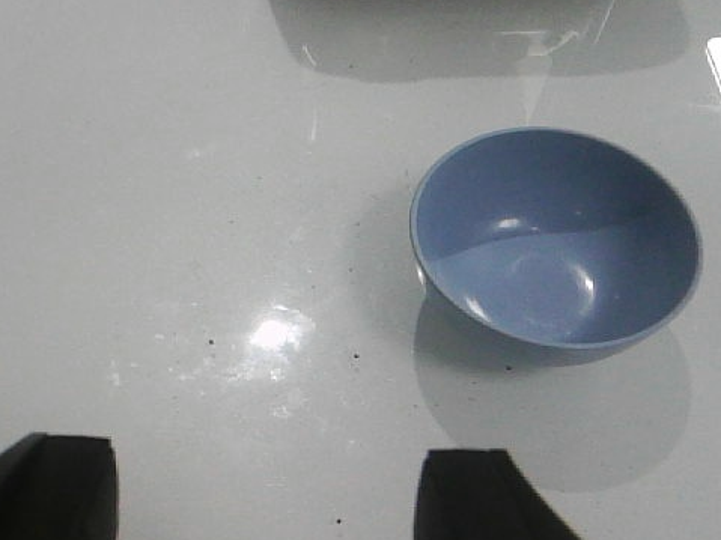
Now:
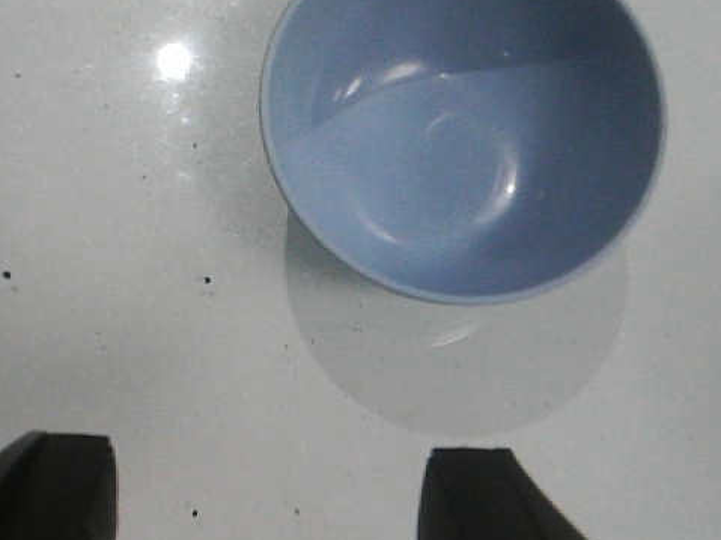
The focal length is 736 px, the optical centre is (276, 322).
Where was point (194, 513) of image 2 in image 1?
[338, 527]
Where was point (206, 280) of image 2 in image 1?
[355, 356]
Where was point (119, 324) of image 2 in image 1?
[288, 381]
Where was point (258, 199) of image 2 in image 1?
[395, 306]
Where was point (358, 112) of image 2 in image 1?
[472, 253]
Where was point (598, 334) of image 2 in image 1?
[670, 417]
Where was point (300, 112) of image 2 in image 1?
[431, 243]
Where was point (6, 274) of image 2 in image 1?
[209, 343]
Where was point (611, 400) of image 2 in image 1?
[686, 468]
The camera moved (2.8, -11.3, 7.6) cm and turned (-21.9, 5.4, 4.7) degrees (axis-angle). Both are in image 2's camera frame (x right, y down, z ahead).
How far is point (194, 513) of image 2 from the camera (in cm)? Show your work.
Match in image 1: (338, 527)
Lens distortion: small
Without the rotation = (338, 527) rotated by (21.9, -5.4, -4.7) degrees = (272, 237)
Shift in y = 237 - 513 = -276 px
Pixels from centre = 237 - 322 = -85 px
Depth = (focal length * move down - pixels from centre * move ahead) / shift = (736 * (-11.3) - (-85) * 7.6) / (-276) = (-8316.8 - (-646)) / (-276) = -7670.8 / (-276) = 27.8 cm
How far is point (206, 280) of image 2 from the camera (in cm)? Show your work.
Match in image 1: (355, 356)
Lens distortion: small
Without the rotation = (355, 356) rotated by (21.9, -5.4, -4.7) degrees = (278, 61)
Shift in y = 61 - 280 = -219 px
Pixels from centre = 61 - 322 = -261 px
Depth = (focal length * move down - pixels from centre * move ahead) / shift = (736 * (-11.3) - (-261) * 7.6) / (-219) = (-8316.8 - (-1983.6)) / (-219) = -6333.2 / (-219) = 28.9 cm
